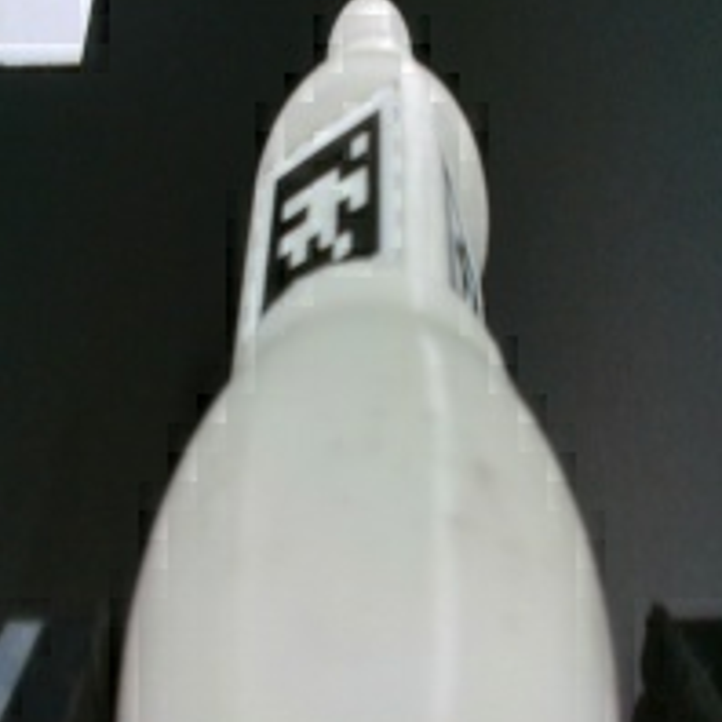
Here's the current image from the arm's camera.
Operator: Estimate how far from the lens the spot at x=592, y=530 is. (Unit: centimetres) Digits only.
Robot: 11.7
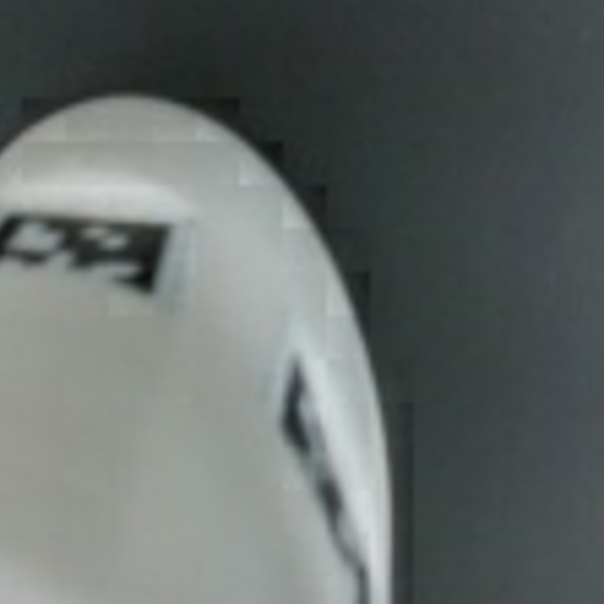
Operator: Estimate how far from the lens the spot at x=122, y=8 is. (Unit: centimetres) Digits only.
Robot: 14.9
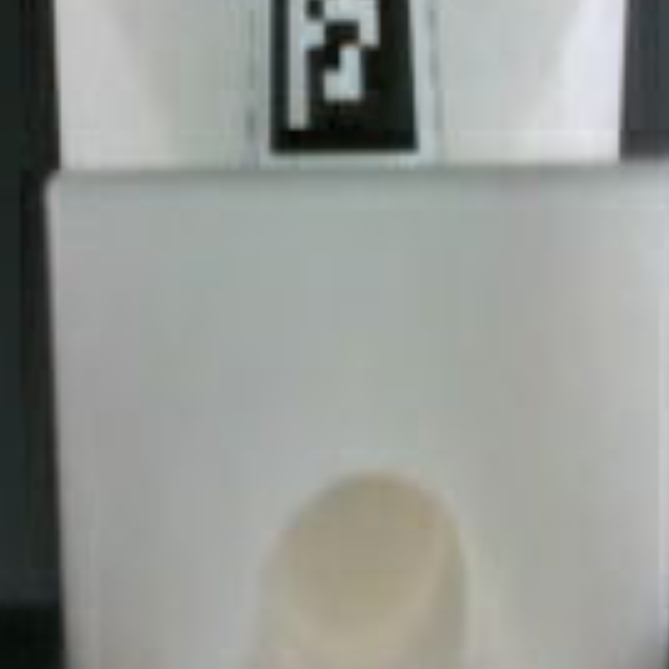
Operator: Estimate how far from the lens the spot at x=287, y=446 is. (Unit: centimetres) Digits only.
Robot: 6.7
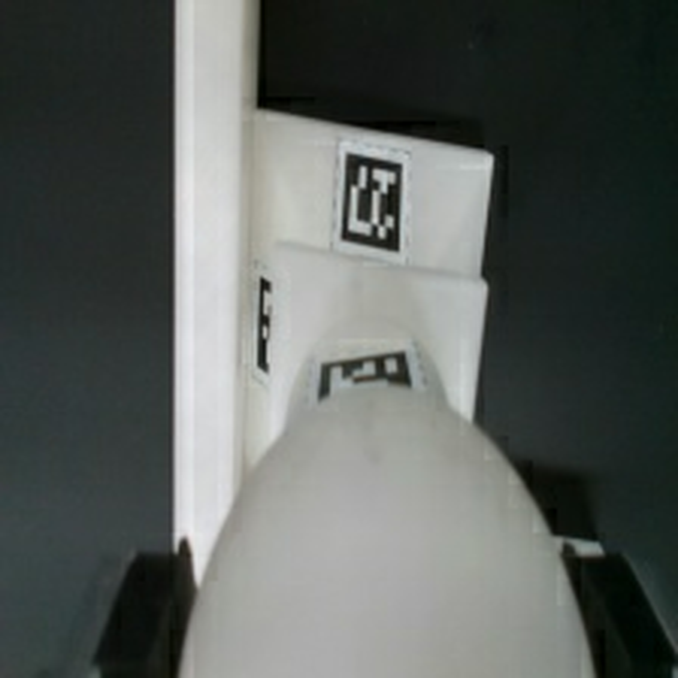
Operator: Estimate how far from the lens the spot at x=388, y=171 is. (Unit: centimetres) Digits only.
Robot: 16.9
